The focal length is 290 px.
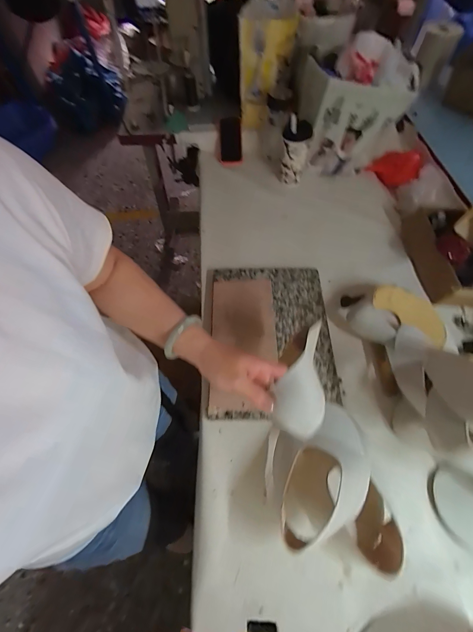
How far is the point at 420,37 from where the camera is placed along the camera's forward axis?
43.28 inches

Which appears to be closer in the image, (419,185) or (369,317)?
(369,317)

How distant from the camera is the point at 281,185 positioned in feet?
3.216

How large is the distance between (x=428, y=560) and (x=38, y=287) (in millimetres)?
719

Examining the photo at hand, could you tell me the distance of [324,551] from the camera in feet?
1.787

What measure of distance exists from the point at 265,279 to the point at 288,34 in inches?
29.84

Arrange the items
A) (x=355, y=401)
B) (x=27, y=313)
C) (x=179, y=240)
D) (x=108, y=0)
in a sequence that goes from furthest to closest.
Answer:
(x=179, y=240) > (x=108, y=0) > (x=355, y=401) > (x=27, y=313)

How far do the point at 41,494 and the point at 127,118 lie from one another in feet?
3.968

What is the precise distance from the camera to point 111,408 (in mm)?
297

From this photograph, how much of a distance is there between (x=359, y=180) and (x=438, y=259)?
0.415m

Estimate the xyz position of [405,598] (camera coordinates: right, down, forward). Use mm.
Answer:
(266, 443, 495)

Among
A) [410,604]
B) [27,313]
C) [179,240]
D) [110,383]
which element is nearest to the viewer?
[27,313]

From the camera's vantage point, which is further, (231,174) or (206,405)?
(231,174)

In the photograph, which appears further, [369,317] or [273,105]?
[273,105]

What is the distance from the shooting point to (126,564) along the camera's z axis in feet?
3.726

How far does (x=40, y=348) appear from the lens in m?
0.214

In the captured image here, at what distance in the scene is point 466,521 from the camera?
1.796ft

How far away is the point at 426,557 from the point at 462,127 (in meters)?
1.334

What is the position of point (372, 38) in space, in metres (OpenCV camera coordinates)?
(0.328, -0.673, 0.685)

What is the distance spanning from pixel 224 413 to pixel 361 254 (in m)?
0.567

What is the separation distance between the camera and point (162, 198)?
1.536 meters

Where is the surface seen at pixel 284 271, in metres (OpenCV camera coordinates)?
(0.129, -0.123, 0.793)

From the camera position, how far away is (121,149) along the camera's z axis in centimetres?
236.7
